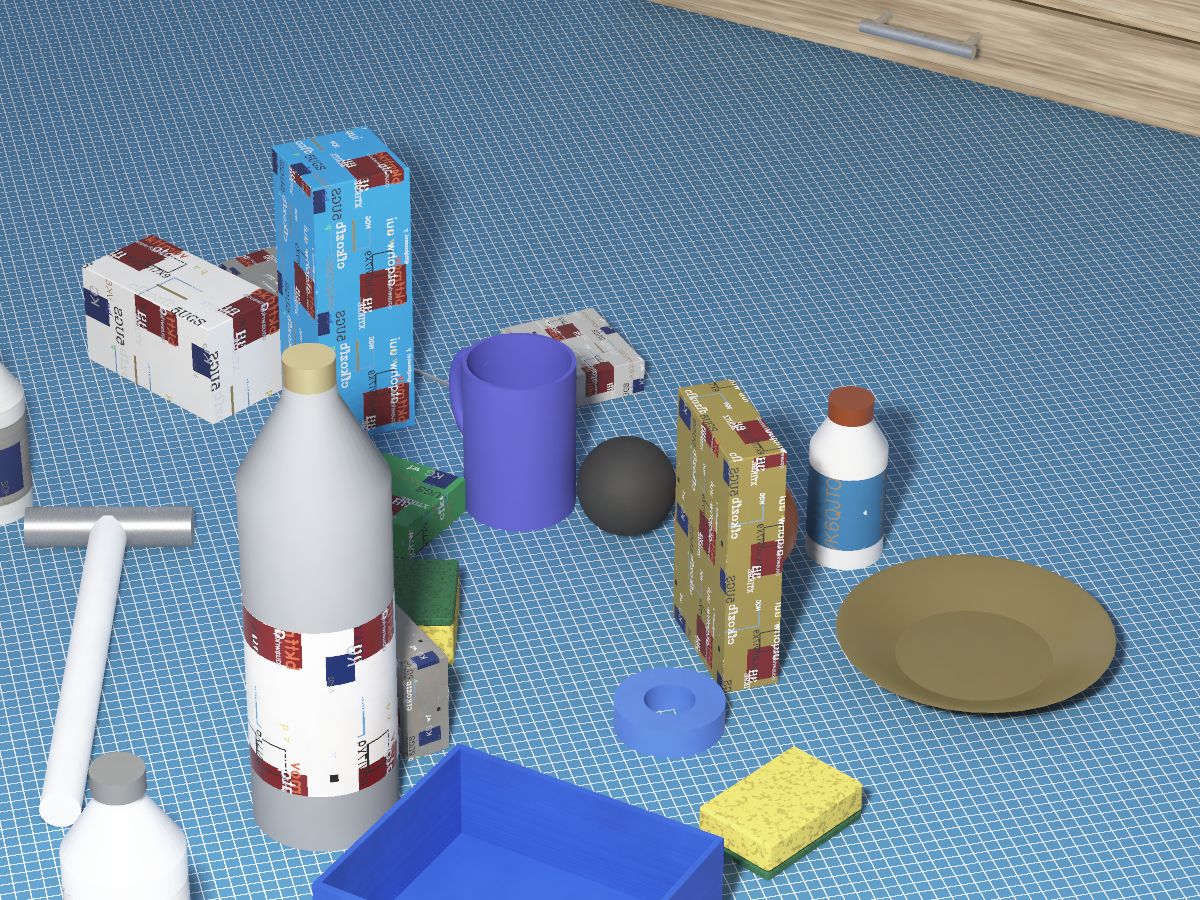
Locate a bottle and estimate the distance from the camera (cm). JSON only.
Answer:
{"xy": [847, 483], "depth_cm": 236.7}

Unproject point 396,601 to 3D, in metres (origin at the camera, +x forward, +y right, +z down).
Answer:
(2.301, -0.128, 0.096)

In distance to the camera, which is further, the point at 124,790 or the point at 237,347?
the point at 237,347

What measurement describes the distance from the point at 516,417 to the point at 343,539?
0.377m

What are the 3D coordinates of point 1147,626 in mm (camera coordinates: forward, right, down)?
(2349, 353, 114)

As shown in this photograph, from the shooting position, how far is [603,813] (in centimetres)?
208.6

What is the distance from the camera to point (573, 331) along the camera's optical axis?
261.5 centimetres

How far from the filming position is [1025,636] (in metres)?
2.331

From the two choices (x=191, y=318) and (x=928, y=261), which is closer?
(x=191, y=318)

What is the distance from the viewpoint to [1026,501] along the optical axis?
8.124ft

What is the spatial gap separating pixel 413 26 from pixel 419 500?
2.620 feet

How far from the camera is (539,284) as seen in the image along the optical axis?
2.729 meters

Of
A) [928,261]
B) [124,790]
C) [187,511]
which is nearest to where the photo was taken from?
[124,790]

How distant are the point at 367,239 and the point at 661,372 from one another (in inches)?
10.66

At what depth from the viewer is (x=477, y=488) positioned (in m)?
2.436

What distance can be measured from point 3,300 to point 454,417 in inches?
16.19

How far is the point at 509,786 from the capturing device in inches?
83.29

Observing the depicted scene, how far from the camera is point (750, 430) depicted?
7.290 feet
